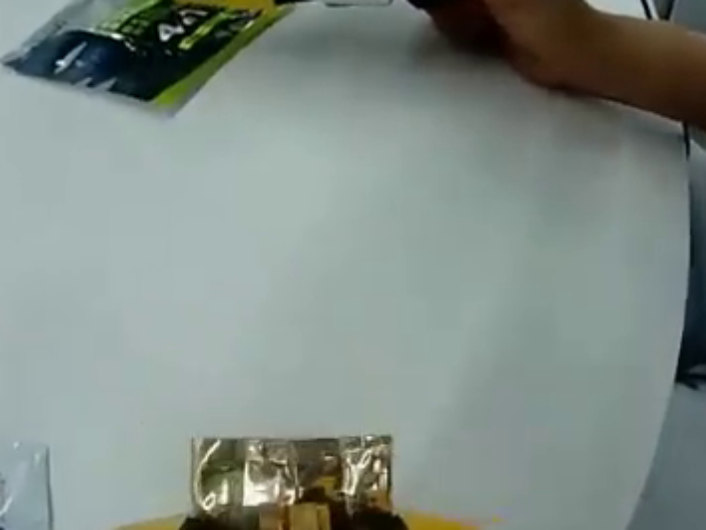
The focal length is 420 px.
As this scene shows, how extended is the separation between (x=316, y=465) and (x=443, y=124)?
149 mm

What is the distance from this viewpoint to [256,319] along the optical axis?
0.432ft

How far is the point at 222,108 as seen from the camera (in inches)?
6.60

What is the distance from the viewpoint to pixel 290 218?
0.487ft

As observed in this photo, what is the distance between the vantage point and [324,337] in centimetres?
13.2

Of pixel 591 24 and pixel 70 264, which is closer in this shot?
pixel 70 264

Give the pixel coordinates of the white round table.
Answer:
(230, 260)

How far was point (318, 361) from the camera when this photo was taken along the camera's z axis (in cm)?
12.8

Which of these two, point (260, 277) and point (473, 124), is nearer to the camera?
point (260, 277)

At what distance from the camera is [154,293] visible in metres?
0.130

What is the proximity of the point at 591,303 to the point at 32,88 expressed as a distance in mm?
291

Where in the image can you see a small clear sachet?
(2,519)

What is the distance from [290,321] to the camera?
0.435 ft

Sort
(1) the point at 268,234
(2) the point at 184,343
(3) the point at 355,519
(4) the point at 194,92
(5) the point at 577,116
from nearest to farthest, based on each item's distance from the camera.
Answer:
(3) the point at 355,519 < (2) the point at 184,343 < (1) the point at 268,234 < (4) the point at 194,92 < (5) the point at 577,116

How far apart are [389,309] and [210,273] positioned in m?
0.061

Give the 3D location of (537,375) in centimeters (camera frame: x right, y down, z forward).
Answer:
(6.7, 3.7, 13.7)

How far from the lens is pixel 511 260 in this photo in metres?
0.155

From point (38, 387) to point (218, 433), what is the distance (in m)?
0.067

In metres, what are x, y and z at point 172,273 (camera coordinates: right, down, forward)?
(-0.061, 0.002, 0.134)

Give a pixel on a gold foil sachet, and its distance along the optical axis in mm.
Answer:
[294,509], 87 mm
